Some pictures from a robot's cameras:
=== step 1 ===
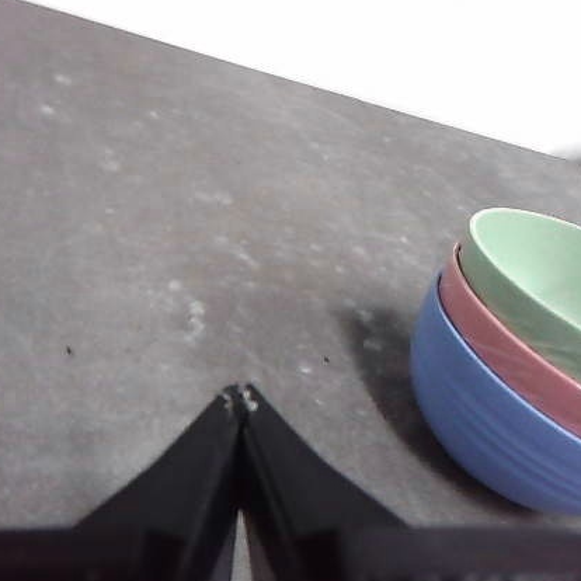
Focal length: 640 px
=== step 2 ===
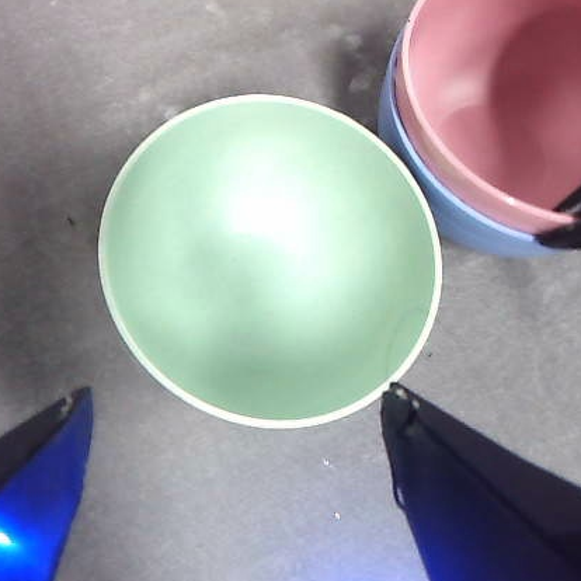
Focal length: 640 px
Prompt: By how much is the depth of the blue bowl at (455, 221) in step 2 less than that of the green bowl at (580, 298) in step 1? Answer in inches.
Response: 2.8 in

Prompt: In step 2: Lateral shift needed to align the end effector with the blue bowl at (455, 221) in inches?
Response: 4.0 in right

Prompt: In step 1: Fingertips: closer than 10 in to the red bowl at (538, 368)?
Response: yes

